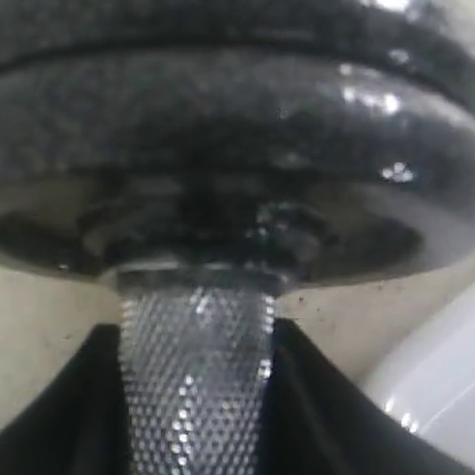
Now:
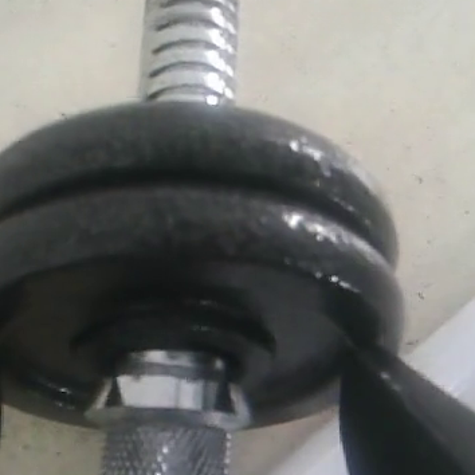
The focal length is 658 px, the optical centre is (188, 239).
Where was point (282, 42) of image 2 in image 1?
out of view
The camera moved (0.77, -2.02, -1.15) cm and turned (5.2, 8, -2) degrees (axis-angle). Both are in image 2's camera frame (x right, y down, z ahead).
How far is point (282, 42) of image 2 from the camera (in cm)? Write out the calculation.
Match in image 1: out of view, so can't triangulate
Estimated depth ≈ 22.6 cm
